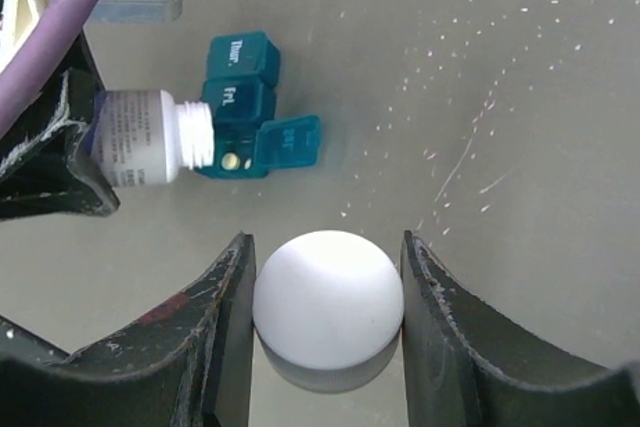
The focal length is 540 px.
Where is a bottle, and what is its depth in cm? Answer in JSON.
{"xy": [147, 135], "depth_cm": 26.8}
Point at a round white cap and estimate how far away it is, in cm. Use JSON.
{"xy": [329, 301], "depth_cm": 13.3}
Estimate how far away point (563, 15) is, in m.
0.288
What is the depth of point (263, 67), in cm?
31.5
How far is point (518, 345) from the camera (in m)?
0.079
